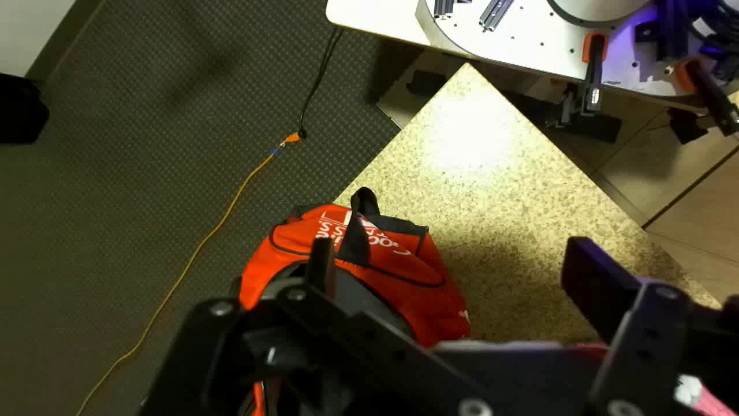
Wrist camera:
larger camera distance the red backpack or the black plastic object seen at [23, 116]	the black plastic object
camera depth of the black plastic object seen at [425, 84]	1504 mm
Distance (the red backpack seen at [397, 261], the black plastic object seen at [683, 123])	471 mm
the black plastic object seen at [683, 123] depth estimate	611 mm
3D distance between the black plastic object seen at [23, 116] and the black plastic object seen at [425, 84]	1642 mm
